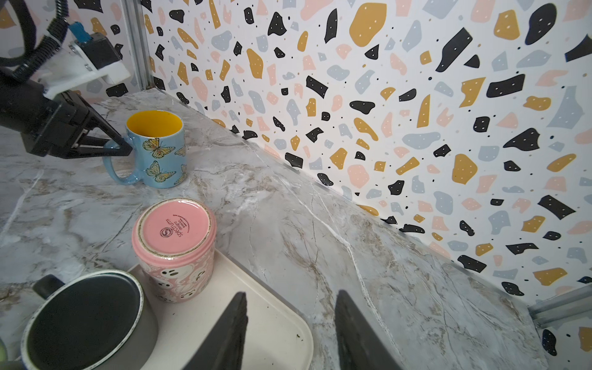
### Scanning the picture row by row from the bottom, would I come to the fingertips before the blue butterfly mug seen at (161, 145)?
yes

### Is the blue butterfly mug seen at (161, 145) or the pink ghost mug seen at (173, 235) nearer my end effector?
pink ghost mug

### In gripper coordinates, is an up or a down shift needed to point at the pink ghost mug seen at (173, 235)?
down

